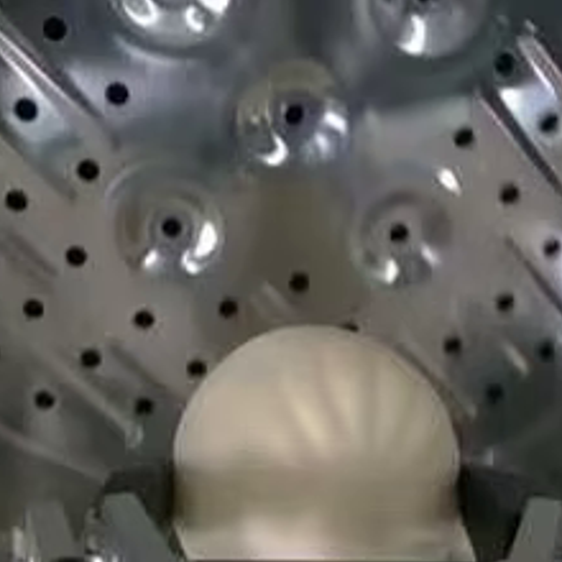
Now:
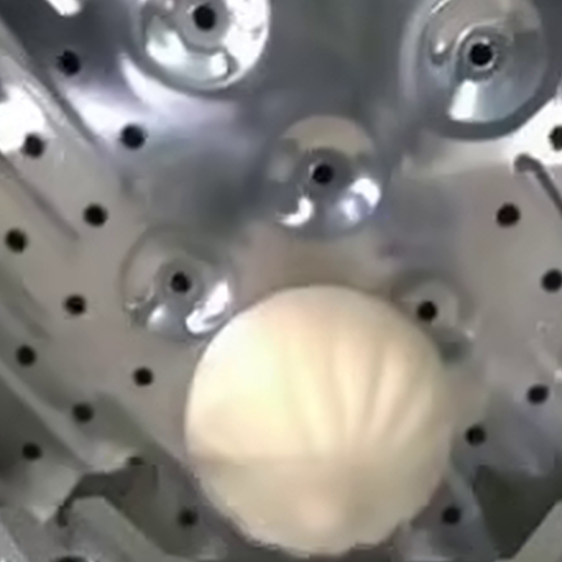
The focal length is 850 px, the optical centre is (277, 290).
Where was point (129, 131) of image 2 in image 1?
[113, 88]
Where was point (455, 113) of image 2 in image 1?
[408, 48]
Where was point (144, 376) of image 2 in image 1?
[144, 319]
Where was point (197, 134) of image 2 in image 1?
[177, 86]
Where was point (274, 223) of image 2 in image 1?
[254, 164]
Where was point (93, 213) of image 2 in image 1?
[85, 169]
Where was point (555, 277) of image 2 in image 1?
[511, 191]
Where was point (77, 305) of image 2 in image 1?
[77, 257]
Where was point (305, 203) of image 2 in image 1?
[280, 142]
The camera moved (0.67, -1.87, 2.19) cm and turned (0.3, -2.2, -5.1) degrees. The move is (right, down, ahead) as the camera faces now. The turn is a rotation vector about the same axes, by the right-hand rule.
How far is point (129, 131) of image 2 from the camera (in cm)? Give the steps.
Same point in image 1: (113, 88)
Lens distortion: small
Without the rotation = (113, 88) rotated by (-0.3, 2.2, 5.1) degrees = (165, 82)
Parallax in y = 82 - 131 = -49 px
Pixels from centre = 82 - 290 = -208 px
Depth = (focal length * move down - pixels from centre * move ahead) / parallax = (850 * (-1.87) - (-208) * 2.19) / (-49) = (-1589.5 - (-455.52)) / (-49) = -1133.98 / (-49) = 23.1 cm
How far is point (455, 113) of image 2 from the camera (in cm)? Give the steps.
Same point in image 1: (408, 48)
Lens distortion: small
Without the rotation = (408, 48) rotated by (-0.3, 2.2, 5.1) degrees = (462, 65)
Parallax in y = 65 - 113 = -48 px
Pixels from centre = 65 - 290 = -225 px
Depth = (focal length * move down - pixels from centre * move ahead) / parallax = (850 * (-1.87) - (-225) * 2.19) / (-48) = (-1589.5 - (-492.75)) / (-48) = -1096.75 / (-48) = 22.8 cm
